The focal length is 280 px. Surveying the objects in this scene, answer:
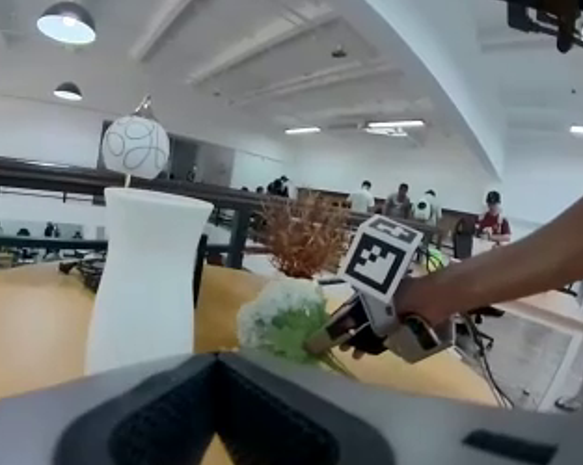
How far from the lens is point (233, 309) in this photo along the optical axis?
0.56 metres

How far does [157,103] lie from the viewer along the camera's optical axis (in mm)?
4971

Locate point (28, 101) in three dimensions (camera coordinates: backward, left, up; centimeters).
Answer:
(-332.2, 461.0, 244.5)

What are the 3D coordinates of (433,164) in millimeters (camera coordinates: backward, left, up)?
(-5490, -2834, 1292)

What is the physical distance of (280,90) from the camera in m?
5.11

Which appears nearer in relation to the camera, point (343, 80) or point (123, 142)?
point (123, 142)

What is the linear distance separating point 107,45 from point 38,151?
96.12 inches

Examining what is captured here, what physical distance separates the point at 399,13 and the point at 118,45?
492.9 cm

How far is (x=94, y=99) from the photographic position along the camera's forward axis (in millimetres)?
4127

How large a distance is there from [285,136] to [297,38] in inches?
134.10

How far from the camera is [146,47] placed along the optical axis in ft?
12.92

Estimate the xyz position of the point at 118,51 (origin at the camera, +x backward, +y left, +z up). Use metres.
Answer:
(-4.074, 3.135, 3.567)

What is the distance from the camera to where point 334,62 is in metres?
4.21

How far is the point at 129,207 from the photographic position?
0.495 feet

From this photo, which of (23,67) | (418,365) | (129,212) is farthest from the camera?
(23,67)

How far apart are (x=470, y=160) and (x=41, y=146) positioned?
321.31 inches

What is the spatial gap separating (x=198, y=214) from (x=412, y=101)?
18.537 ft

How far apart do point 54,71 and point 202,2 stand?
123.92 inches

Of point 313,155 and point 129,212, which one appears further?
point 313,155

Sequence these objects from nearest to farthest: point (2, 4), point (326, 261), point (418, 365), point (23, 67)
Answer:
point (418, 365) < point (326, 261) < point (2, 4) < point (23, 67)

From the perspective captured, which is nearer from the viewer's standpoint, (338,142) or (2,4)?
(2,4)

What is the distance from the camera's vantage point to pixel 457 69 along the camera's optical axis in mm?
2474

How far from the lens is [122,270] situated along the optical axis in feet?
0.53
